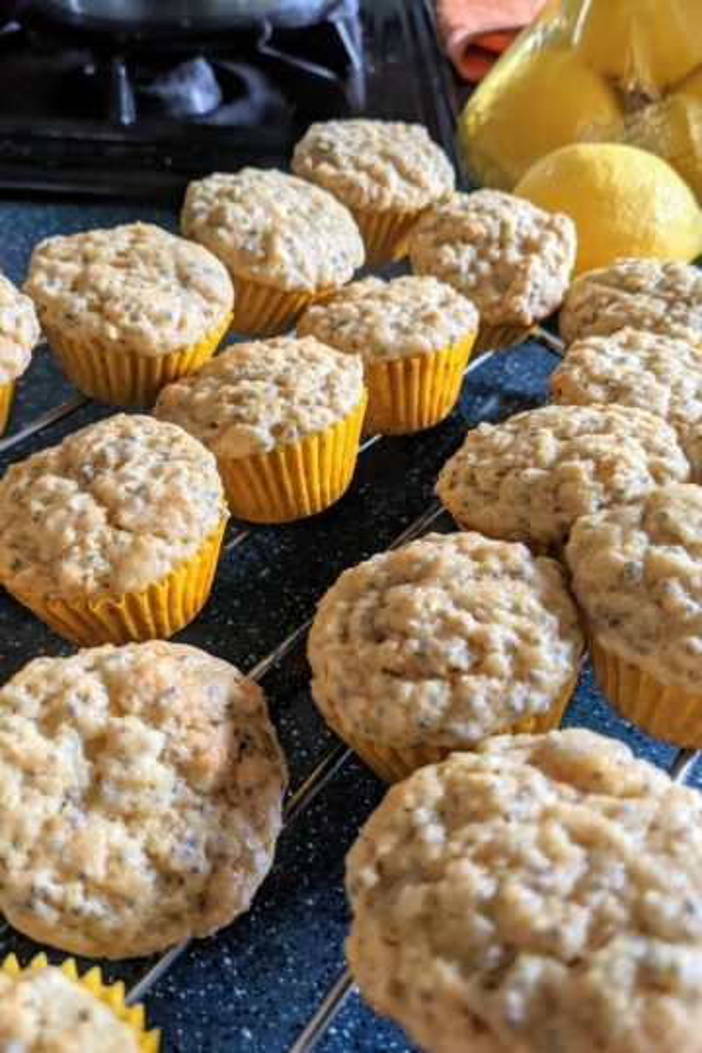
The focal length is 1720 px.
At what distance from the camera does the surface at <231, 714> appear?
16.9 in
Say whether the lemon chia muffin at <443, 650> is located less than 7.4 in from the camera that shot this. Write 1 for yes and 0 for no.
0
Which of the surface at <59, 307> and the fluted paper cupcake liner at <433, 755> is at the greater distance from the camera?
The surface at <59, 307>
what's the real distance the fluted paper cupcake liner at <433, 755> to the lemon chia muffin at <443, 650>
1.0 in
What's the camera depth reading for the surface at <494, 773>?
15.4 in
